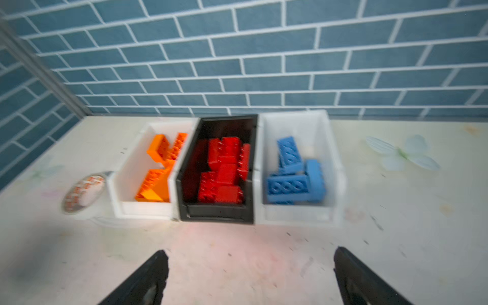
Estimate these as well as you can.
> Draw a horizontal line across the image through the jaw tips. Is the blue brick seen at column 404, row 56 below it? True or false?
False
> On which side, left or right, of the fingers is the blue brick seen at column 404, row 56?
right
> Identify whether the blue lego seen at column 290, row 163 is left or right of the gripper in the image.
right
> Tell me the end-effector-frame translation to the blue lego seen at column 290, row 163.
7.3 cm to the right, 5.0 cm down and 19.4 cm forward
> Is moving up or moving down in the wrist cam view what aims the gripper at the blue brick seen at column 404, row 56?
up
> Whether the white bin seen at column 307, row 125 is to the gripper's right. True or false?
True
